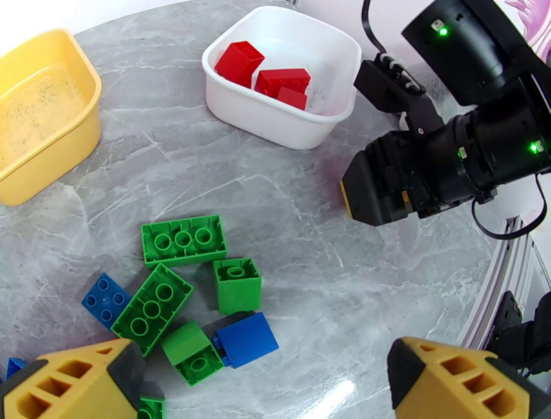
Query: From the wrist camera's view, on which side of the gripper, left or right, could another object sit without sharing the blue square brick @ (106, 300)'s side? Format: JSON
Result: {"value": "right"}
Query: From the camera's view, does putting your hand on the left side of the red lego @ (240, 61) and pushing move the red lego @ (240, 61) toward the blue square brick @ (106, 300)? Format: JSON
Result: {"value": "no"}
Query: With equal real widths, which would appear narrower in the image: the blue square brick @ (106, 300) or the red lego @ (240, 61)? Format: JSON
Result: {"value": "the red lego"}
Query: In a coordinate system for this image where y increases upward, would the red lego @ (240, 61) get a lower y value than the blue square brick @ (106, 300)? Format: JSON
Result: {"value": "no"}
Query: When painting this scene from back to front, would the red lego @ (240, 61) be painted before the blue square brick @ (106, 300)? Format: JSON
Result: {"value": "yes"}
